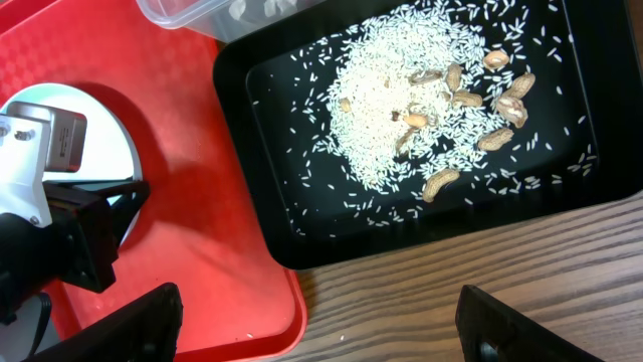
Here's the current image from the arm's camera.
The side of the gripper that the black tray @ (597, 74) is on is the right.
Counting only the direction the gripper points, the black tray is ahead of the jaw tips by 16.2 cm.
Pointing the TCP at the black tray means moving it in the image up.
